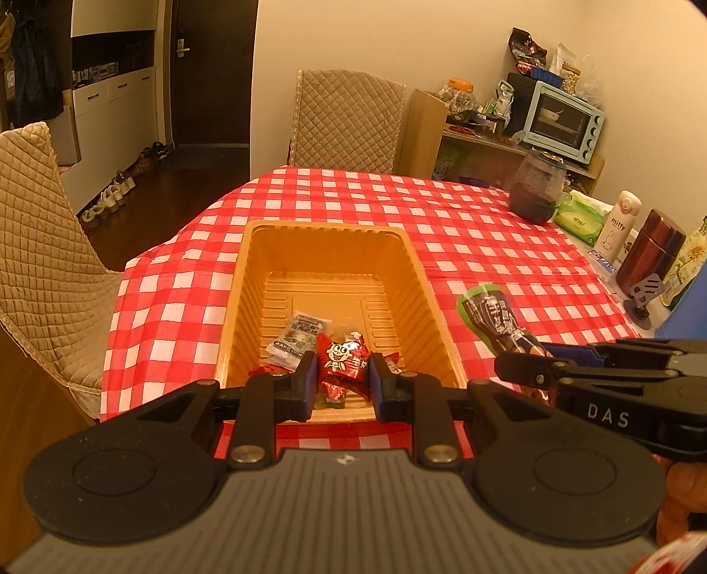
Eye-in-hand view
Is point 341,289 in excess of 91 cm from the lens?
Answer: Nope.
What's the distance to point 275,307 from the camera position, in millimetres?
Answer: 396 mm.
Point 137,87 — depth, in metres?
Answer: 2.001 m.
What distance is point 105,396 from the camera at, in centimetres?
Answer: 30.6 cm.
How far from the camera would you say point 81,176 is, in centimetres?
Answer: 158.8 cm.
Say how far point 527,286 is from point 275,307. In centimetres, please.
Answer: 41.0 cm.
